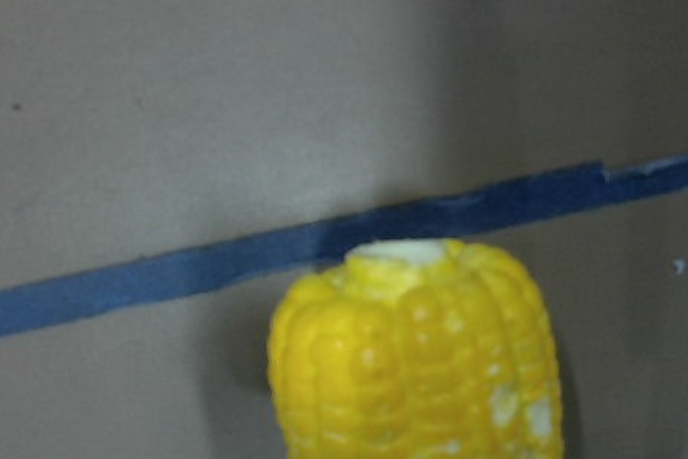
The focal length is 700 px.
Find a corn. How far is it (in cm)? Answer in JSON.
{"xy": [422, 428], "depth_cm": 11.6}
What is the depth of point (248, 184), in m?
0.15
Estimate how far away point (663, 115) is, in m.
0.15
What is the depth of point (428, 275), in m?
0.12
